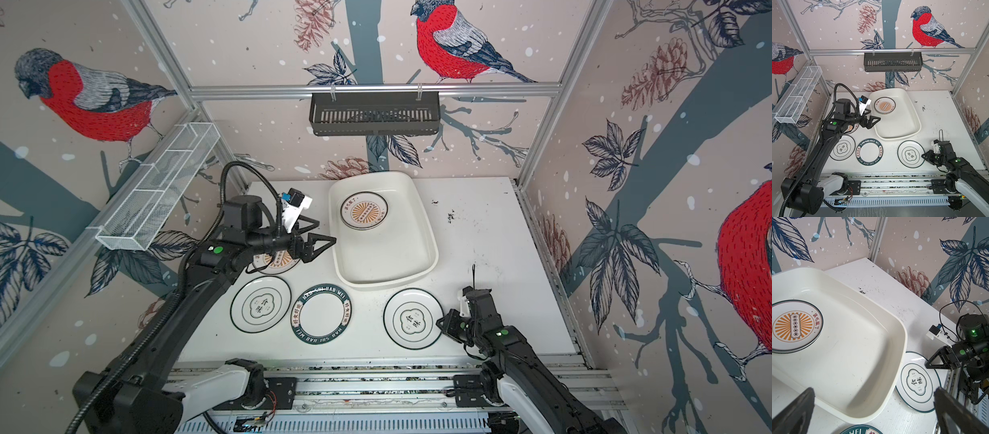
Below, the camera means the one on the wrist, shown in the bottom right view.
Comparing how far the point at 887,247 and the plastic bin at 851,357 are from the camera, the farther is the point at 887,247.
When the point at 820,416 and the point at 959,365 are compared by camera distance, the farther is the point at 959,365.
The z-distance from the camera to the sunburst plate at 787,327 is 36.3 cm.
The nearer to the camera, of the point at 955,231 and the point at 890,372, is the point at 890,372.
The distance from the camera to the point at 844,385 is 34.4 cm.
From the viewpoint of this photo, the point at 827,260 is 59.1 cm away.
